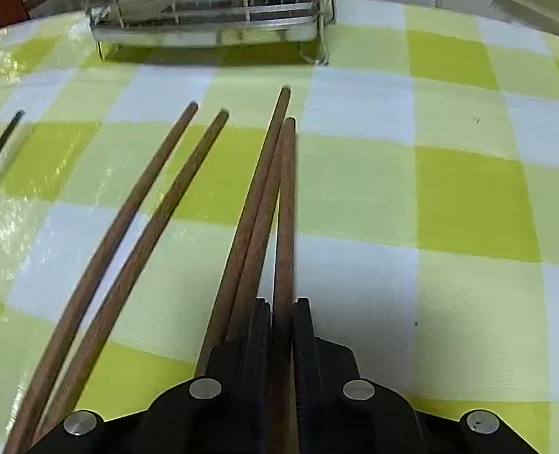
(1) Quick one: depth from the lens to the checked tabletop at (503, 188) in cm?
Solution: 16.0 centimetres
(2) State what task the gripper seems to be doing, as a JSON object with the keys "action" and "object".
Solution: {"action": "picking up or placing", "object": "thin brown stick"}
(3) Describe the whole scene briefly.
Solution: Several thin brown sticks lie on a green and white checked surface, with one of them between the black fingers of a gripper. Part of a metal wire rack stands at the far side of the surface.
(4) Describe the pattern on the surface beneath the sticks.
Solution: It has a checked pattern of yellow-green, pale green and whitish squares.
